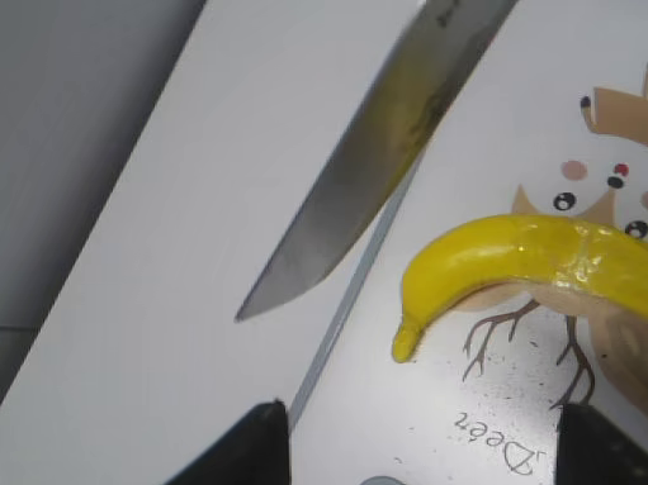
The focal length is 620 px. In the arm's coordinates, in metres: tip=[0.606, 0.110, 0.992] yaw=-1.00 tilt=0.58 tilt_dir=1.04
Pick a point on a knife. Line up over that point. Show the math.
Knife: pixel (433, 60)
Spot straight below the gripper: (531, 411)
Gap right in the picture ≈ -0.050 m
Gap up in the picture ≈ 0.195 m
Picture right, in the arm's axes = (cos(yaw), sin(yaw)) = (cos(-1.00), sin(-1.00)) = (0.540, -0.841)
Picture up, in the arm's axes = (-sin(yaw), cos(yaw)) = (0.841, 0.540)
Move = gap right × picture right + gap up × picture up = -0.050 × (0.540, -0.841) + 0.195 × (0.841, 0.540) = (0.137, 0.147) m
Target = tip + move = (0.606, 0.110) + (0.137, 0.147) = (0.743, 0.257) m
Distance to move = √(0.137² + 0.147²) = 0.201 m
Lined up already (within 0.02 m)? 0.201 ≥ 0.02, so no
